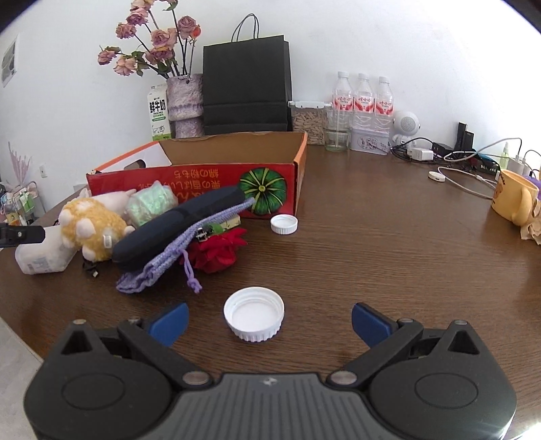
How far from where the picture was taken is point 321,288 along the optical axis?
206 mm

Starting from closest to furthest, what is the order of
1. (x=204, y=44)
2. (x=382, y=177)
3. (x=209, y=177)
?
1. (x=209, y=177)
2. (x=382, y=177)
3. (x=204, y=44)

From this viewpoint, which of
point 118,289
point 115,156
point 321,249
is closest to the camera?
point 118,289

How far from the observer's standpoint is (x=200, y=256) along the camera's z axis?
19.9 centimetres

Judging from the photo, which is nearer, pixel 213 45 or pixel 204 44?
pixel 213 45

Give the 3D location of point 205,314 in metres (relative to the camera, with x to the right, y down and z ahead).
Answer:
(-0.051, 0.054, 0.185)

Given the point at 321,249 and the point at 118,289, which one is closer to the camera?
the point at 118,289

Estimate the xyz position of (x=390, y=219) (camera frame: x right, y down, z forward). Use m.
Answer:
(0.153, -0.032, 0.298)

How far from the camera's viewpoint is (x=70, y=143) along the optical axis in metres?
0.94

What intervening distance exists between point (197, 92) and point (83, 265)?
645 mm

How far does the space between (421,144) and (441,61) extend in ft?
1.02

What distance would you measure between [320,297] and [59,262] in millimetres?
289

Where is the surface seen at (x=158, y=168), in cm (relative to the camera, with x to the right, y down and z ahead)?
(-13.9, -9.4, 28.0)

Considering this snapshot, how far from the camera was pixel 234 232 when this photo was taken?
8.63 inches

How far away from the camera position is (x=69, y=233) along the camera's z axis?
0.21 metres

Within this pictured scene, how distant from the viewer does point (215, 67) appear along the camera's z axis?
0.59 metres

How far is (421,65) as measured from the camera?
20.52 inches

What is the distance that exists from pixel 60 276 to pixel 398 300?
0.36 metres

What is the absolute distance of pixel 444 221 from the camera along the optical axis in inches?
11.60

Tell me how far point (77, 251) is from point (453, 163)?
0.88 meters

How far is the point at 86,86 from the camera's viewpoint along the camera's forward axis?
0.75 meters

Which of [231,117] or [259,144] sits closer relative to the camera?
[259,144]

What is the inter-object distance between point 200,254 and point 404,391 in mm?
179
